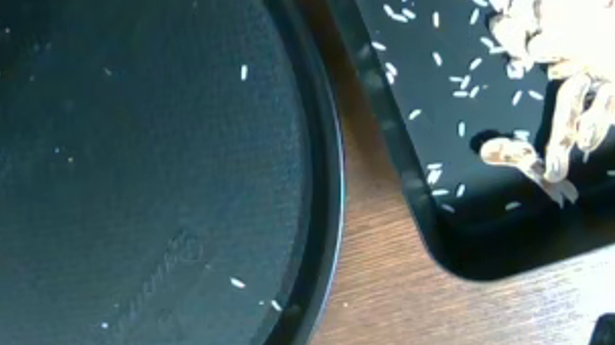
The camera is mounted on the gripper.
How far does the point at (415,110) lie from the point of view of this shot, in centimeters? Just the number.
30.8
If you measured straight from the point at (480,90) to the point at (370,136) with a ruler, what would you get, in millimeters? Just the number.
54
